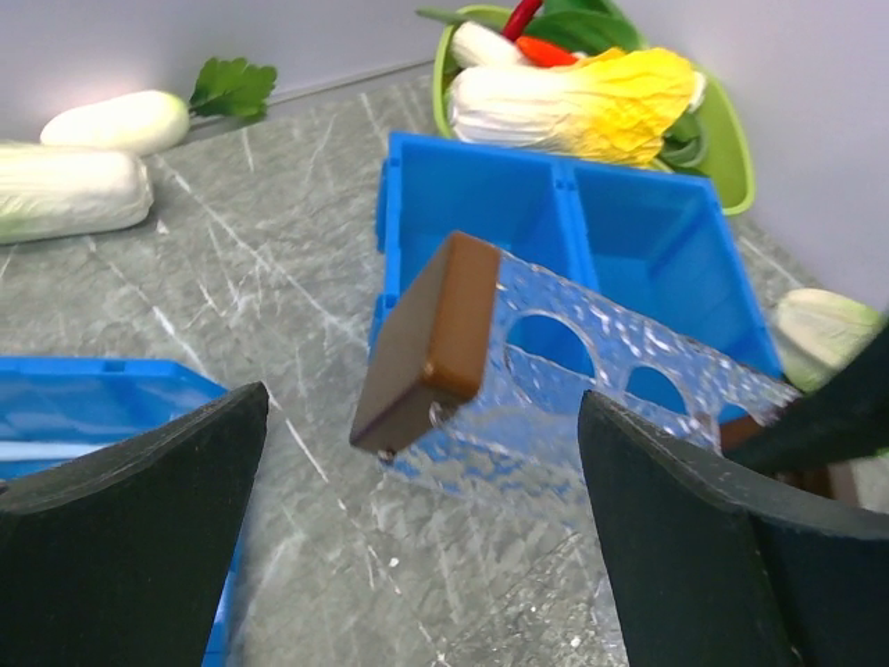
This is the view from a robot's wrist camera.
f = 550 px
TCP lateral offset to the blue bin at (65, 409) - left by 23.4 centimetres
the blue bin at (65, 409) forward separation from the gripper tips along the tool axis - 9.7 centimetres
